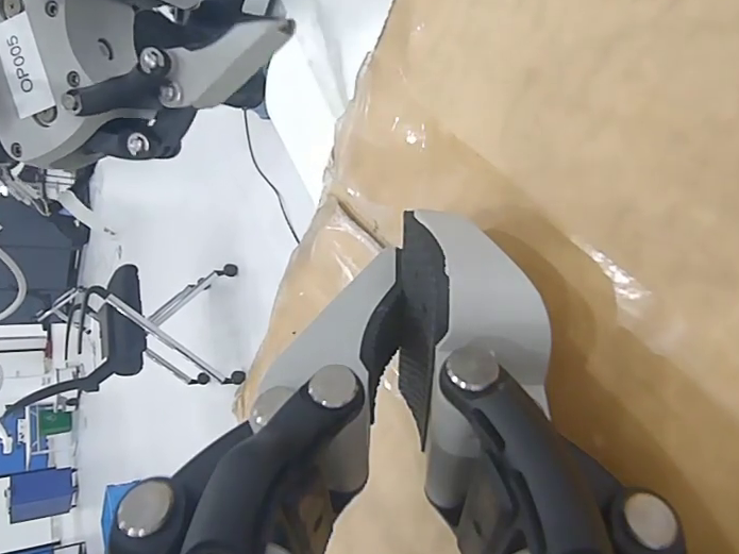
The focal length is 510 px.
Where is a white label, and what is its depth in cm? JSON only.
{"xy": [20, 59], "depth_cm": 18.2}
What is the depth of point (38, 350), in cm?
538.4
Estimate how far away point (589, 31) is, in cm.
9.9
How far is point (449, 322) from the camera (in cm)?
8.9
